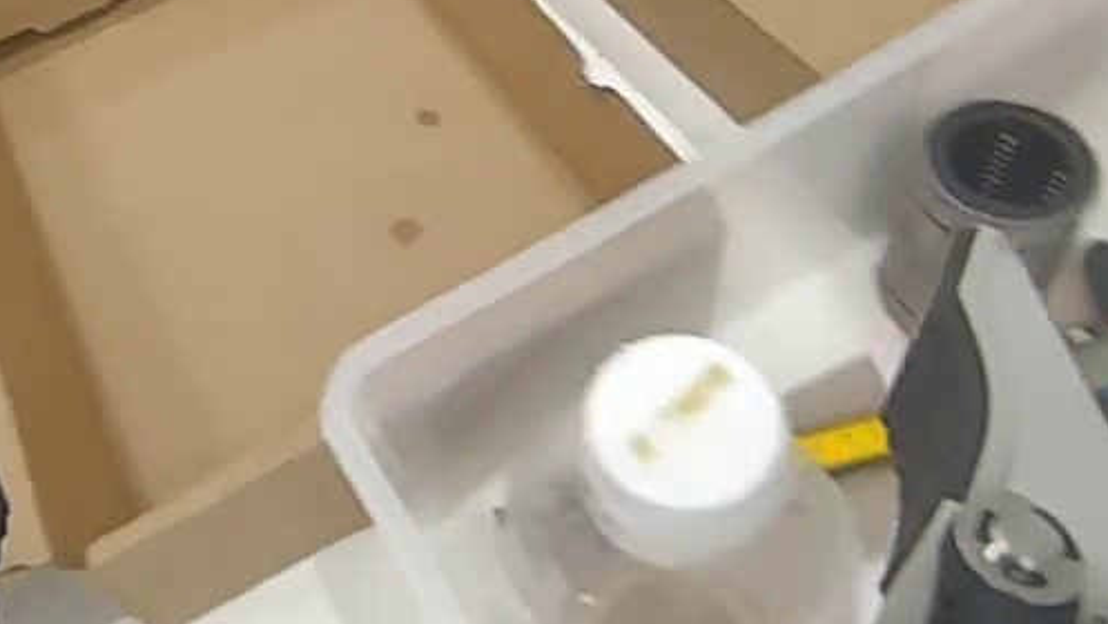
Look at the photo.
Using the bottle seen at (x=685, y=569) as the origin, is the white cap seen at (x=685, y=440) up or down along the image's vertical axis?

up

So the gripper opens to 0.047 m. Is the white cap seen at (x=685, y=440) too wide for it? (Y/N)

N

